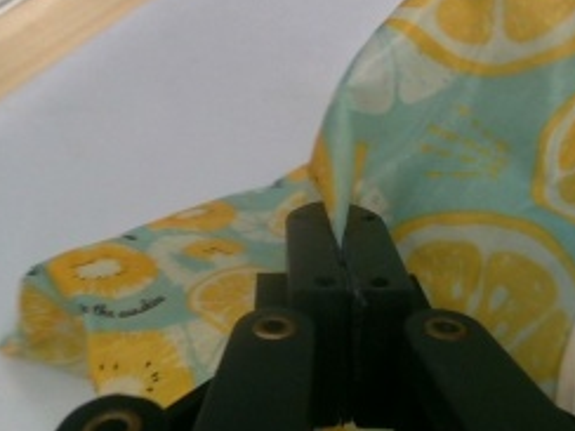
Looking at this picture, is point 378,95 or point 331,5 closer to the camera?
point 378,95

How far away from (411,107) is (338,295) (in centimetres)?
7.0

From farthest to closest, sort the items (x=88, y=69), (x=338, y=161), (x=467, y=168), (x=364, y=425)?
(x=88, y=69) → (x=467, y=168) → (x=338, y=161) → (x=364, y=425)

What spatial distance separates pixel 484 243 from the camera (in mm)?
131

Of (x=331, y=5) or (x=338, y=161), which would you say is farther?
(x=331, y=5)

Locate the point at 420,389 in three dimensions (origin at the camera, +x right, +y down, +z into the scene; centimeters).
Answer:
(1.7, 2.3, 6.7)

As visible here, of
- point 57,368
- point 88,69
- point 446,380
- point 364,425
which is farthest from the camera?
point 88,69

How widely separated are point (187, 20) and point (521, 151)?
0.31 metres

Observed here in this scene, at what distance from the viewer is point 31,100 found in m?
0.35

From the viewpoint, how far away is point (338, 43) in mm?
401

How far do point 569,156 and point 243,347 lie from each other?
10.7 cm

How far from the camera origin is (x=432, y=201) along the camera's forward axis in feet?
0.46

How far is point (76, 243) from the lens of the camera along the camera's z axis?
0.32 meters

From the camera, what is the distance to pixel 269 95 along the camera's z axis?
0.38 metres

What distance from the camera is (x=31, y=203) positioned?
0.32 metres

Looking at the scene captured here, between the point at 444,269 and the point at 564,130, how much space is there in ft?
0.16

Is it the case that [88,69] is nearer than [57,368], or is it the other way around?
[57,368]

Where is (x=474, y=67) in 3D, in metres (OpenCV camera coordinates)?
(0.051, -0.040, 0.139)

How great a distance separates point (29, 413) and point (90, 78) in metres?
0.22

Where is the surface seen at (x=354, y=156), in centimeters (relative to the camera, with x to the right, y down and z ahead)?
(1.6, -1.4, 12.4)

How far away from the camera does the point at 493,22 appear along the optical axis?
136 mm

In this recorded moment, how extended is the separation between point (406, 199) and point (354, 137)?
0.03 m

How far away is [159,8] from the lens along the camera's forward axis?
0.39 meters
